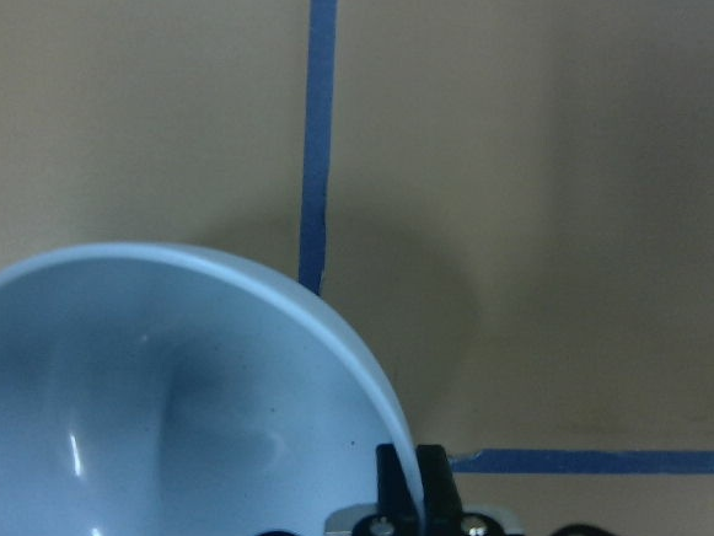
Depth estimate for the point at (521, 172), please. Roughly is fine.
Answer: About 22 centimetres.
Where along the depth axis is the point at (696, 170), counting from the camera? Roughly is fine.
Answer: Around 23 centimetres.
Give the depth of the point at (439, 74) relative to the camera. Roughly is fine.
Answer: The point at (439, 74) sits about 22 centimetres away.
